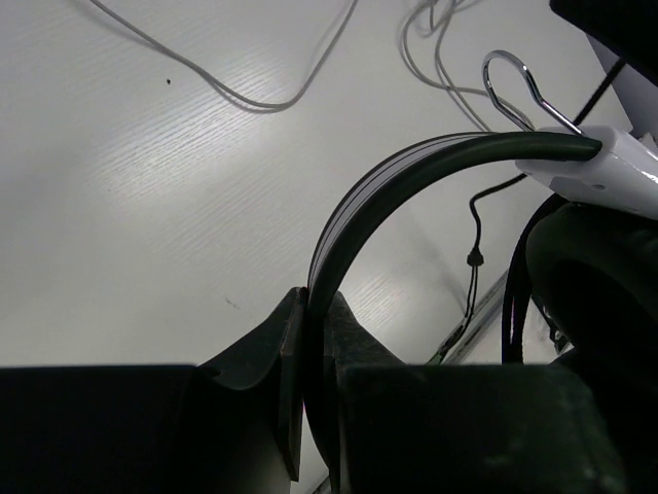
Is point column 394, row 135 nearer to the point the photo was taken from than point column 549, row 164?

no

Which is nearest the camera out of point column 538, row 321 and point column 295, row 416?

point column 295, row 416

In this image, which is closer: point column 145, row 274 or the black headband at pixel column 412, row 171?

black headband at pixel column 412, row 171

distance from camera to point column 107, row 35? Give it in cm. Just the number.

34.3

How far does the camera sit from point column 111, row 53? Give it in cm. Just the number.

34.3

Can you estimate how far point column 394, row 135 is from the black headband at pixel column 412, row 171? Give it in cm. Just the number.

36.6

